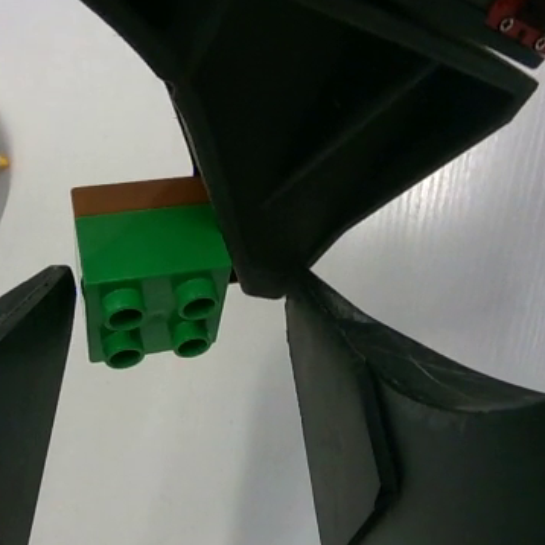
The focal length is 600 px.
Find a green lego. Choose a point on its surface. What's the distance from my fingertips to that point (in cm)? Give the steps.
Where the fingertips would meet: pixel (177, 282), depth ≈ 14.9 cm
Green lego: pixel (154, 262), depth ≈ 12.7 cm
Ahead = object depth - fingertip depth = 12.7 - 14.9 = -2.2 cm
Right of the fingertips ≈ -0.4 cm
Down from the fingertips ≈ -0.7 cm
Distance = √(ahead² + right² + down²) = √((-2.2)² + (-0.4)² + (-0.7)²) = 2.3 cm
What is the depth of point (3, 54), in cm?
44.1
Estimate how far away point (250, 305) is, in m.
0.329
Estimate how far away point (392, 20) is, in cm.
9.5
